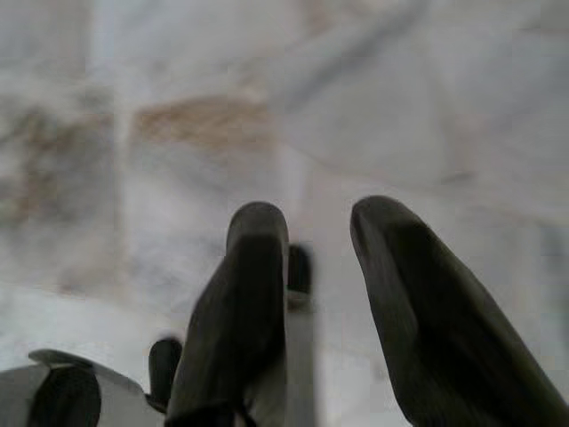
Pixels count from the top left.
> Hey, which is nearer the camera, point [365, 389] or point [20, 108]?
point [365, 389]
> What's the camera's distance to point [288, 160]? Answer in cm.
65.6 centimetres
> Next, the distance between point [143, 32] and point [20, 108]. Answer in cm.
33.0 centimetres
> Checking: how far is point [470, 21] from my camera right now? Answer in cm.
82.6 centimetres
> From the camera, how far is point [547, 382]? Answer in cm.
6.1 centimetres
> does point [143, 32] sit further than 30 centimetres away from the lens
yes
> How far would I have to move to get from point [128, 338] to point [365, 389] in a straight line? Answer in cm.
43.9 centimetres
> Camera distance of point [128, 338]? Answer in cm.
66.2 centimetres
